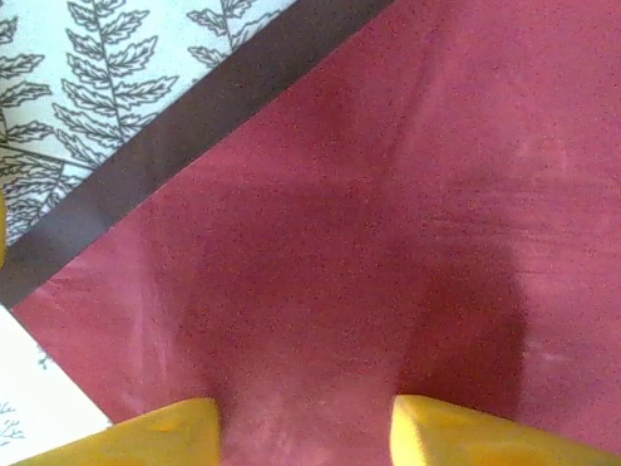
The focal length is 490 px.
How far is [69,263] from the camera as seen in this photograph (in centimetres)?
8.7

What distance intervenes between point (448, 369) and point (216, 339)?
0.04 meters

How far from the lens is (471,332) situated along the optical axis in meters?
0.09

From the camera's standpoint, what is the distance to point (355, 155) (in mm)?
80

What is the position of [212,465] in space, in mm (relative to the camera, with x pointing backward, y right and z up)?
(-87, -18, -42)

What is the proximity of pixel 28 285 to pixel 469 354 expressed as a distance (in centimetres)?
8.2

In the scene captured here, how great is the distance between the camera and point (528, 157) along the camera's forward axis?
0.08 metres

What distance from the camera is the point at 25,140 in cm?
8.1

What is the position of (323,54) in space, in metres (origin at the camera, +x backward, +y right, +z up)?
(-0.076, 0.002, 0.028)

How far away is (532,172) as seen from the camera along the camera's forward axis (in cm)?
8.0

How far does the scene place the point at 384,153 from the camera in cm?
8.0

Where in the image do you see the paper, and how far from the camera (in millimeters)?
[461,184], 81 millimeters

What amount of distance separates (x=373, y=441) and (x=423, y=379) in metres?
0.02

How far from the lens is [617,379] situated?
0.09 metres

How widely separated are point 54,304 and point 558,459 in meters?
0.09
